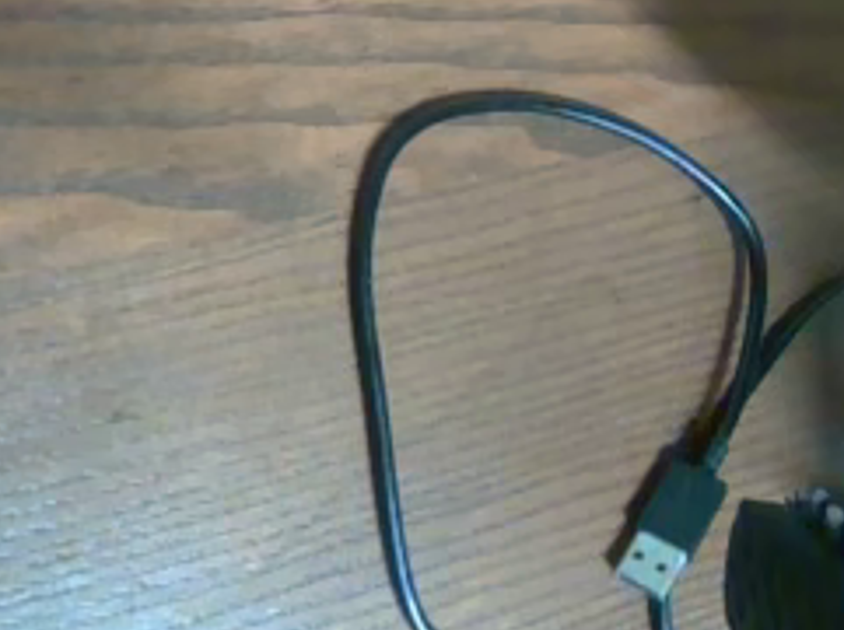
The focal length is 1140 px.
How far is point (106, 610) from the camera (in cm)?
23.4
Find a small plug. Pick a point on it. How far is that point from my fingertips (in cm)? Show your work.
Where the fingertips would meet: pixel (277, 554), depth: about 9.5 cm
Small plug: pixel (681, 505), depth: about 28.3 cm
Ahead = object depth - fingertip depth = 28.3 - 9.5 = 18.8 cm
Right of the fingertips: about 9.9 cm
Down from the fingertips: about 5.5 cm
Distance = sqrt(ahead^2 + right^2 + down^2) = sqrt(18.8^2 + 9.9^2 + 5.5^2) = 21.9 cm
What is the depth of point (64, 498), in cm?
23.5
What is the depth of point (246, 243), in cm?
25.9
